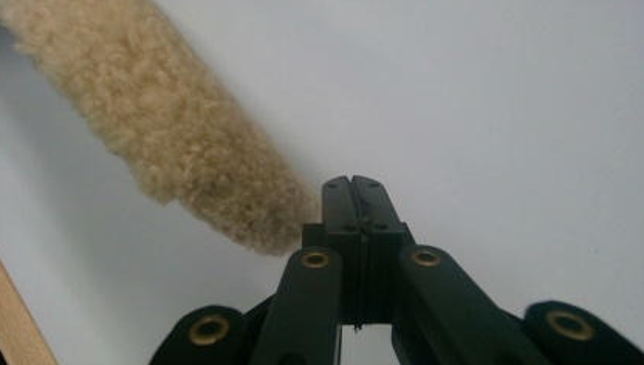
What's the distance to point column 234, row 61 from the camera position? No need to be exact.
Answer: 10 inches.
i need the depth for point column 533, row 143
No need to be exact.
Answer: That's 8 inches.
Measure the straight-line distance from point column 234, row 61 to point column 78, row 263. No need to be exact.
Answer: ~6 inches
Quick one: point column 403, row 217 nearer the lens than point column 344, row 184?
Answer: no
